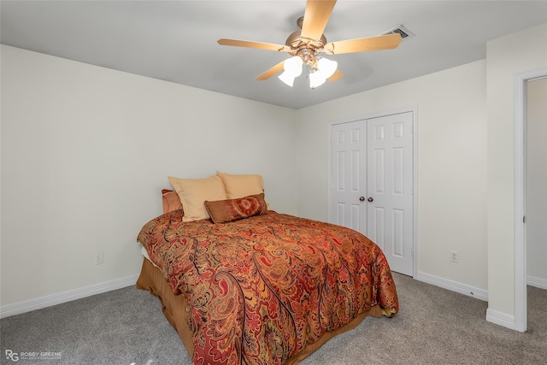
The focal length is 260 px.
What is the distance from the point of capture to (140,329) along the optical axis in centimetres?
206

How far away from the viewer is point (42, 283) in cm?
243

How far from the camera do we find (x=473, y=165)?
2.65 m

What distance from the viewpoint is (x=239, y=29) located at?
6.57 ft

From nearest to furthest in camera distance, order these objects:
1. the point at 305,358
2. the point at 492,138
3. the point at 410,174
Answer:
1. the point at 305,358
2. the point at 492,138
3. the point at 410,174

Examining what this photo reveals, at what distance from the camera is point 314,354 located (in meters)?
1.78

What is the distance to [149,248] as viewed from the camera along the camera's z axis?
2.41m

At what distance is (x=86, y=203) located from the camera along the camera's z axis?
2658 millimetres

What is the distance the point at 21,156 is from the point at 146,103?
4.10ft

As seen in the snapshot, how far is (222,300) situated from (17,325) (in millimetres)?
2012

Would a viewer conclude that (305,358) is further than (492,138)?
No

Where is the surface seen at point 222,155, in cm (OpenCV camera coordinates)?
(-71, -38, 366)

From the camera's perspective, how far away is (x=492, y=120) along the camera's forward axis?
2141mm

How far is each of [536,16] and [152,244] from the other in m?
3.47

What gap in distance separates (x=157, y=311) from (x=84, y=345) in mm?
564

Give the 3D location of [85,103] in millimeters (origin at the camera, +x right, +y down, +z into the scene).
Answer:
(-1910, -797, 2643)

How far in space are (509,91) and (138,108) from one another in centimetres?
352

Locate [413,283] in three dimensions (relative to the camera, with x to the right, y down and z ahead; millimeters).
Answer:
(1591, 1148, 2969)

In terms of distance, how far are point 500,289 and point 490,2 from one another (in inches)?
84.4

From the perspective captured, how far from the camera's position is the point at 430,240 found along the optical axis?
2990 mm

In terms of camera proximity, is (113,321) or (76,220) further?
(76,220)

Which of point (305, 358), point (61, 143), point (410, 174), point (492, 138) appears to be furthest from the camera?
point (410, 174)

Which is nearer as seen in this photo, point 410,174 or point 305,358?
point 305,358
